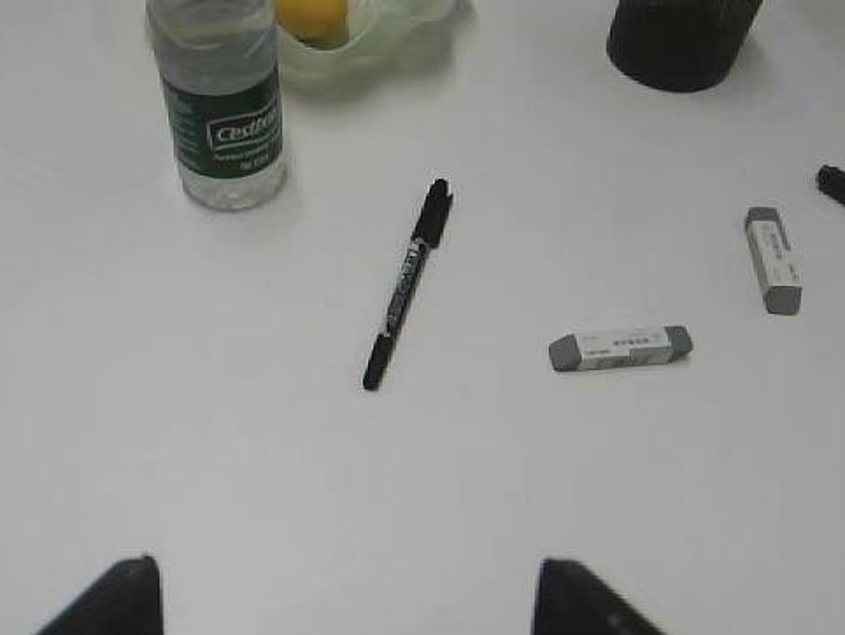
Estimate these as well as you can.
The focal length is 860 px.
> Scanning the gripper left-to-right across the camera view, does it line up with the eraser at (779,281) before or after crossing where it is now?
After.
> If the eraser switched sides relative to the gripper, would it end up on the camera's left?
Yes.
